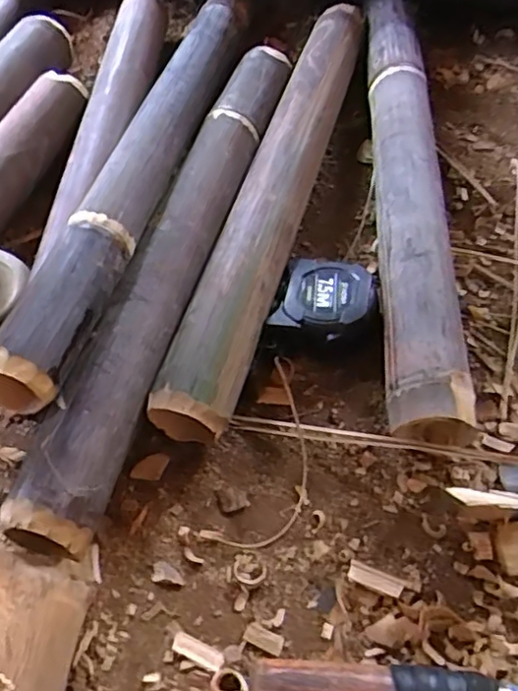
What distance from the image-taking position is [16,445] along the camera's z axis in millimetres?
474

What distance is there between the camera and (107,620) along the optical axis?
1.305ft

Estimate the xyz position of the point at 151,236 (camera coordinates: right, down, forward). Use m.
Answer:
(-0.087, -0.088, 0.512)

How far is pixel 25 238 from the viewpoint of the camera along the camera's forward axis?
0.600 meters

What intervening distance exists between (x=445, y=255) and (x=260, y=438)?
0.661 feet

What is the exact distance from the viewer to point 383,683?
1.128 feet

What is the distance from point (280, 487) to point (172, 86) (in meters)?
0.396

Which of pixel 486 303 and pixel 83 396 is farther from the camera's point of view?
pixel 486 303

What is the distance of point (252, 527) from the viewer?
436 millimetres

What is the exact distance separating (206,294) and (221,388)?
7.7 centimetres

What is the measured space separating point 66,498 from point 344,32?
22.85 inches

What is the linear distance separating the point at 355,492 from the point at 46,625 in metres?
0.216

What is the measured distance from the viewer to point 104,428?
1.376ft

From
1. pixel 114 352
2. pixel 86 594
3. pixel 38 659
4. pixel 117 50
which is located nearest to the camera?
pixel 38 659

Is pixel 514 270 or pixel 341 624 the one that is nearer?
pixel 341 624

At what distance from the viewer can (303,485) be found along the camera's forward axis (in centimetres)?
45.0

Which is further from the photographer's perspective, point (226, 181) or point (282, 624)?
point (226, 181)

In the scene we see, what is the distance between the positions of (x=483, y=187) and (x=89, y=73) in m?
0.477

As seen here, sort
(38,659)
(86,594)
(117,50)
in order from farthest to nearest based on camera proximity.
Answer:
(117,50)
(86,594)
(38,659)

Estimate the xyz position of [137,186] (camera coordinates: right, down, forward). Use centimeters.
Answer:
(-10.1, -13.2, 52.2)

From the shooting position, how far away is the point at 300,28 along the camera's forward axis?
78.5cm

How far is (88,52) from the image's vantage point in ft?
2.587

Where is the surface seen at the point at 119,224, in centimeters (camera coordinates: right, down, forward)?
(-10.7, -9.2, 48.0)
